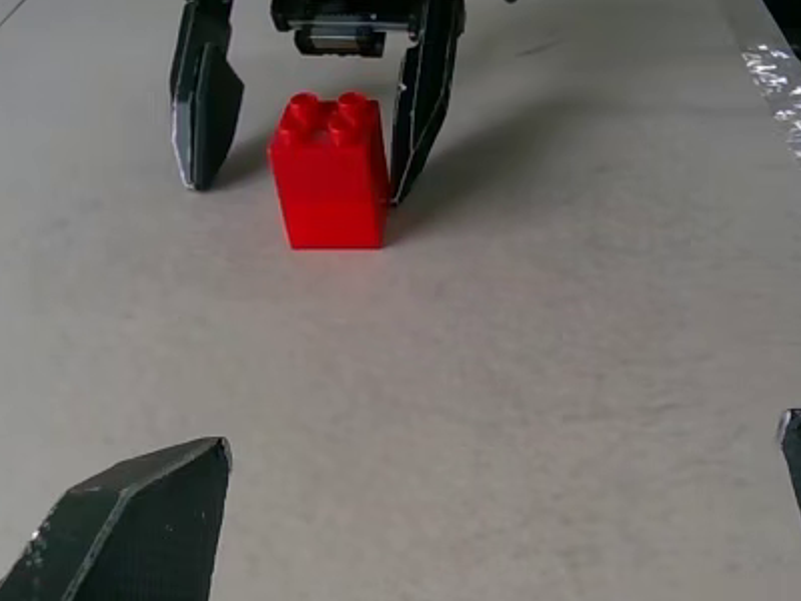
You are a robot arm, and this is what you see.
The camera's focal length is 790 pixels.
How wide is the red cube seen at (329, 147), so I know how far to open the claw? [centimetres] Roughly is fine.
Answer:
4 cm.
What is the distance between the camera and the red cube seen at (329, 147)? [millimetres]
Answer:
235 mm.
